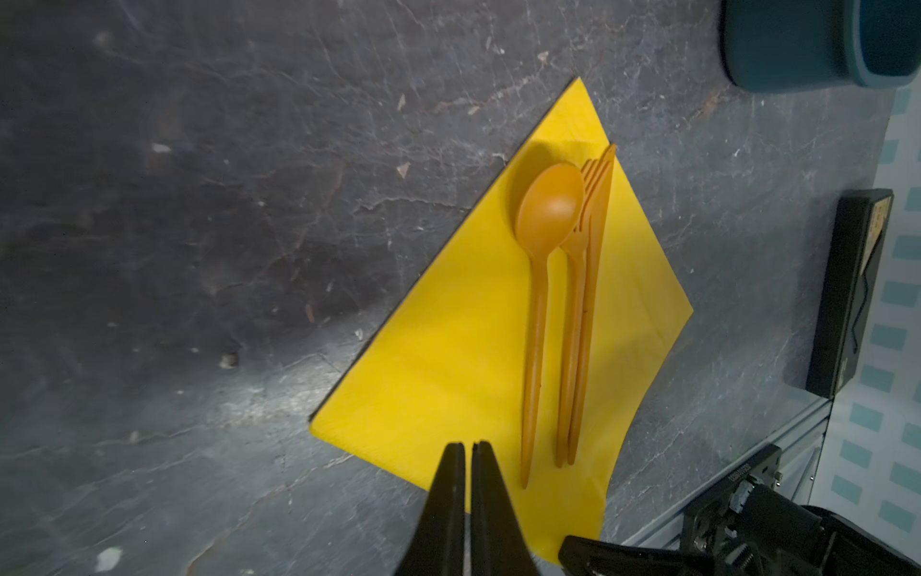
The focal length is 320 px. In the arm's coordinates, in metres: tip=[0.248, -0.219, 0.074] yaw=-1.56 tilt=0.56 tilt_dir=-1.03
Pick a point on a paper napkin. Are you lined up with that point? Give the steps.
Paper napkin: at (449, 359)
Spot straight below the gripper: (397, 371)
Gap right in the picture ≈ 0.027 m
Gap up in the picture ≈ 0.000 m
Picture right, in the arm's axes = (cos(yaw), sin(yaw)) = (cos(-1.56), sin(-1.56)) = (0.011, -1.000)
Picture up, in the arm's axes = (-sin(yaw), cos(yaw)) = (1.000, 0.011)
Move = gap right * picture right + gap up * picture up = 0.027 * (0.011, -1.000) + 0.000 * (1.000, 0.011) = (0.000, -0.027) m
Goal = tip + move = (0.248, -0.219) + (0.000, -0.027) = (0.248, -0.246) m
Length of the move = sqrt(0.000^2 + (-0.027)^2) = 0.027 m
Lined up (within 0.02 m)? 0.027 >= 0.02, so no
